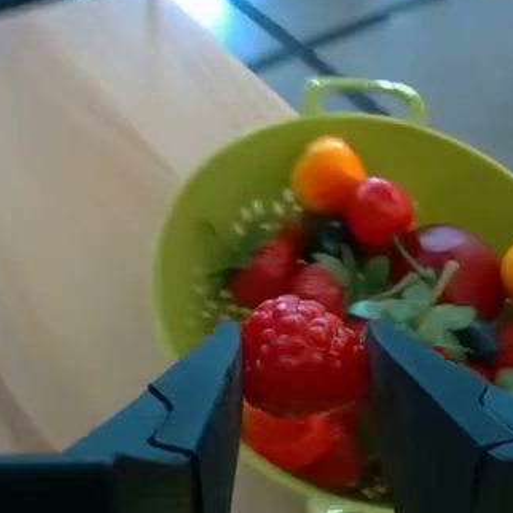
Q: distance camera the red raspberry-like fruit at [303, 351]
(Unit: centimeters)
A: The red raspberry-like fruit at [303, 351] sits about 10.1 cm away.
Q: distance camera the orange fruit at [327, 174]
(Unit: centimeters)
A: The orange fruit at [327, 174] sits about 20.2 cm away.
Q: Width across the orange fruit at [327, 174], please. (Unit: centimeters)
A: Maybe 2.4 cm.
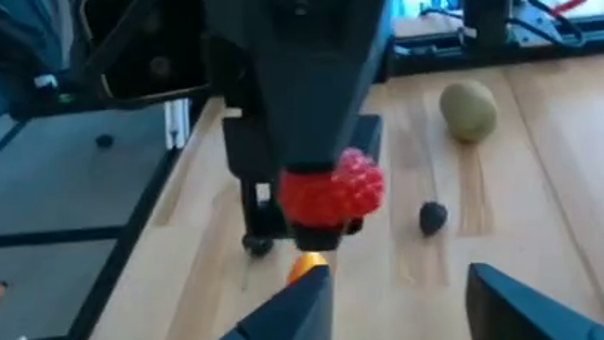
Q: distance camera the brownish-green kiwi-like fruit at [466, 100]
(Unit: centimeters)
A: The brownish-green kiwi-like fruit at [466, 100] sits about 46.6 cm away.
Q: Width across the brownish-green kiwi-like fruit at [466, 100], please. (Unit: centimeters)
A: Maybe 5.0 cm.
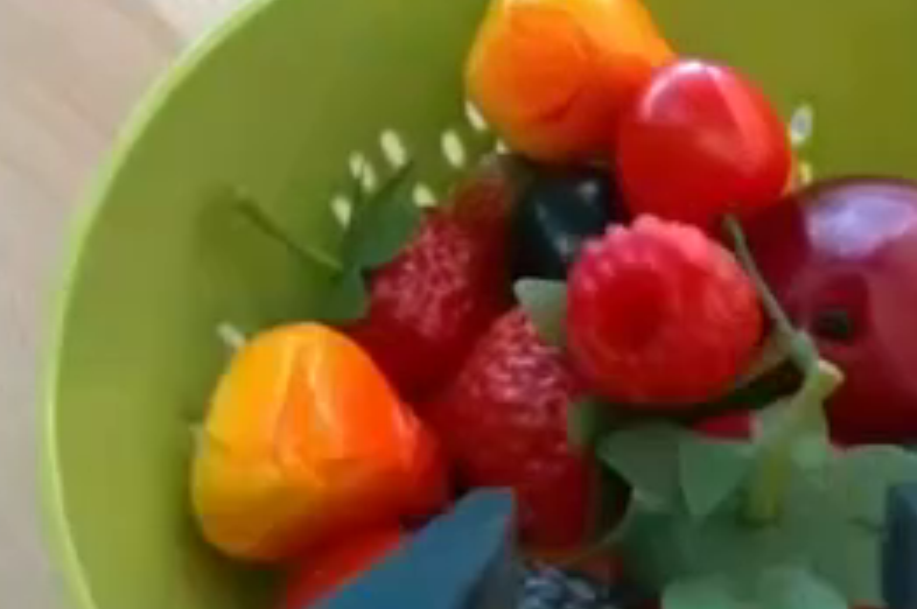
Q: distance camera the red raspberry-like fruit at [666, 313]
(Unit: centimeters)
A: The red raspberry-like fruit at [666, 313] sits about 13.6 cm away.
Q: Width across the red raspberry-like fruit at [666, 313], please. (Unit: centimeters)
A: Maybe 2.3 cm.
